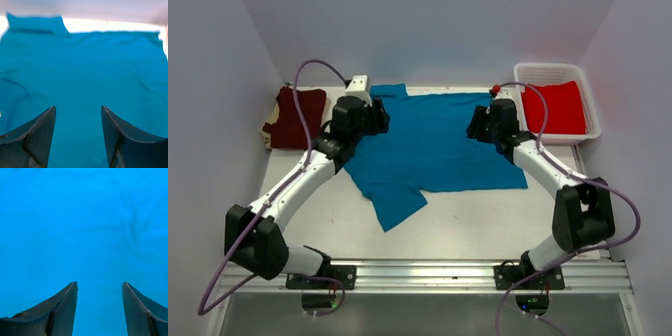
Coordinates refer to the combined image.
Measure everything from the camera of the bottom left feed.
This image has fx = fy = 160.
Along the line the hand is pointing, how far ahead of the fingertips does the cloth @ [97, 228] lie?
Approx. 6.6 inches
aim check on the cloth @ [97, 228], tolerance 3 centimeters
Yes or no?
No
